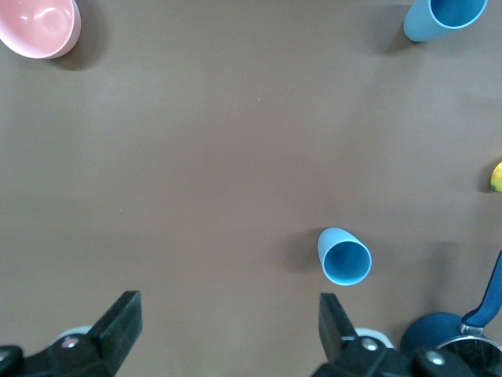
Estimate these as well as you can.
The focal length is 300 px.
Operator: If the hand keeps moving straight where it points, how far until the fingertips are level with the cup located at (346, 258)?
Robot: 37.5 cm
Operator: How far to the left or right of where the gripper is pointing is the cup located at (346, 258)?
Robot: 18.4 cm to the right
